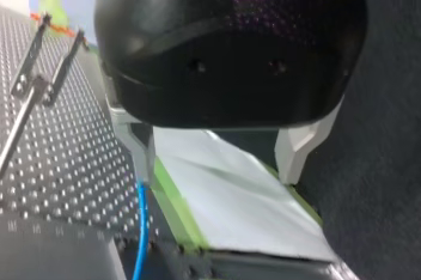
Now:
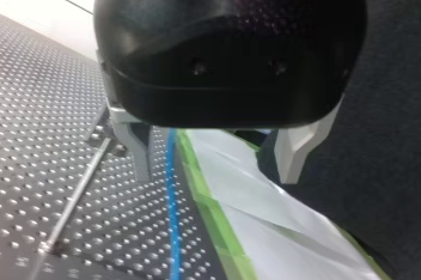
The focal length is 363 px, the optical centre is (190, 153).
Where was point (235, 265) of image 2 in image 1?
[171, 205]
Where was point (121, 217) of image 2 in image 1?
[56, 170]
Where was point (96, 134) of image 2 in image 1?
[19, 86]
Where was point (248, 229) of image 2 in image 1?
[183, 173]
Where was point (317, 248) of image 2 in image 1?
[247, 185]
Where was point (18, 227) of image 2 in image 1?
out of view
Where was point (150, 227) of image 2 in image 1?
[87, 178]
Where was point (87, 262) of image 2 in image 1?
[25, 216]
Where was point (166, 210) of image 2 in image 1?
[103, 160]
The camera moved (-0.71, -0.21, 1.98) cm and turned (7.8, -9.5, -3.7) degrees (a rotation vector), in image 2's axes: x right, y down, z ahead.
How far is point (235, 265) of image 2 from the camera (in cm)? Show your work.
Match in image 1: (171, 205)
Lens distortion: small
Without the rotation = (171, 205) rotated by (-7.8, 9.5, 3.7) degrees = (227, 258)
Parallax in x = 227 - 235 = -8 px, too small to triangulate
Depth by eye ≈ 43.5 cm
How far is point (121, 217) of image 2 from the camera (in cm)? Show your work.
Match in image 1: (56, 170)
Lens distortion: small
Without the rotation = (56, 170) rotated by (-7.8, 9.5, 3.7) degrees = (117, 212)
Parallax in y = 212 - 217 = -5 px, too small to triangulate
Depth by eye ≈ 39.2 cm
